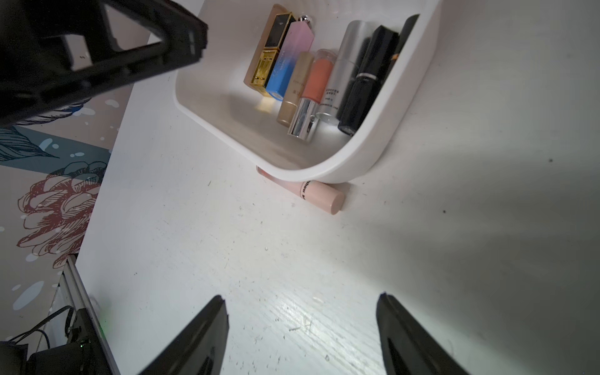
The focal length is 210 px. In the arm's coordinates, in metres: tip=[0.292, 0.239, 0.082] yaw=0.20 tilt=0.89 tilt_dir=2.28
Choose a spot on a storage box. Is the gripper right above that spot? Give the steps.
Storage box: pixel (244, 117)
Spot straight below the gripper: (352, 285)
Offset right in the picture ≈ -0.120 m
Offset up in the picture ≈ 0.166 m
Picture right, in the arm's axes = (cos(yaw), sin(yaw)) = (cos(0.20), sin(0.20)) = (0.980, 0.199)
Picture up, in the arm's axes = (-sin(yaw), cos(yaw)) = (-0.199, 0.980)
Move = offset right × picture right + offset up × picture up = -0.120 × (0.980, 0.199) + 0.166 × (-0.199, 0.980) = (-0.151, 0.139) m
Goal = tip + move = (0.292, 0.239) + (-0.151, 0.139) = (0.141, 0.378) m
Distance to move = √((-0.151)² + 0.139²) = 0.205 m
Lined up (within 0.02 m)? 0.205 ≥ 0.02, so no
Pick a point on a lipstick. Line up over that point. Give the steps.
Lipstick: pixel (384, 39)
Spot straight below the gripper: (352, 285)
Offset right in the picture ≈ 0.044 m
Offset up in the picture ≈ 0.167 m
Picture right, in the arm's axes = (cos(yaw), sin(yaw)) = (cos(0.20), sin(0.20)) = (0.980, 0.199)
Picture up, in the arm's axes = (-sin(yaw), cos(yaw)) = (-0.199, 0.980)
Move = offset right × picture right + offset up × picture up = 0.044 × (0.980, 0.199) + 0.167 × (-0.199, 0.980) = (0.010, 0.172) m
Goal = tip + move = (0.292, 0.239) + (0.010, 0.172) = (0.302, 0.411) m
Distance to move = √(0.010² + 0.172²) = 0.172 m
Already lined up (within 0.02 m)? 0.172 ≥ 0.02, so no
